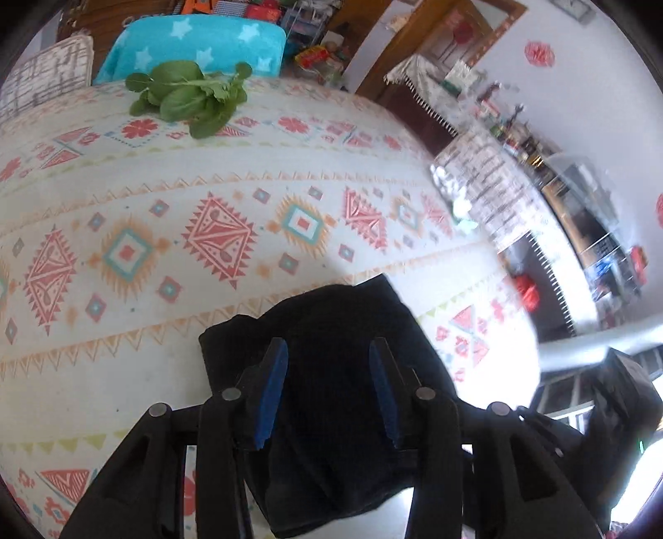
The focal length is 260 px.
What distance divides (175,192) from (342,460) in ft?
0.901

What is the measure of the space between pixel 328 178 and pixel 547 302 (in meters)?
1.649

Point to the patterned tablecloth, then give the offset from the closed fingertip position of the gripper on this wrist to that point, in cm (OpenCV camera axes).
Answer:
(124,207), offset (-20.2, -10.5, 5.4)

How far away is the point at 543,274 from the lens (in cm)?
118.8

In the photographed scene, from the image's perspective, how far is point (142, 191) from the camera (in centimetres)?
20.0

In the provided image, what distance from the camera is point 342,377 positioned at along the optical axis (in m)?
0.151

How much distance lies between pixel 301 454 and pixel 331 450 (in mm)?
18

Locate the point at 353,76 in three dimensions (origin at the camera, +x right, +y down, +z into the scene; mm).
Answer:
(273, -2315, 2247)

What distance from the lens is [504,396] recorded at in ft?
0.977

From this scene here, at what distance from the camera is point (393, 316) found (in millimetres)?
195

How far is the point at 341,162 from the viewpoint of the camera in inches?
14.46

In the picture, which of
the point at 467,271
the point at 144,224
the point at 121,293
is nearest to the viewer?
the point at 121,293

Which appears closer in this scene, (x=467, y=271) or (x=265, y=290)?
(x=265, y=290)

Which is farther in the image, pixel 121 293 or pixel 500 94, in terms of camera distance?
pixel 500 94

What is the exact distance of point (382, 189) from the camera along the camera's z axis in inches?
14.96

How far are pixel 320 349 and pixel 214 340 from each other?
7.1 centimetres

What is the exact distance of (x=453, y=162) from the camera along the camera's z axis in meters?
0.765

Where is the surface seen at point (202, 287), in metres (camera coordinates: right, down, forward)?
(-0.106, 0.008, 0.193)
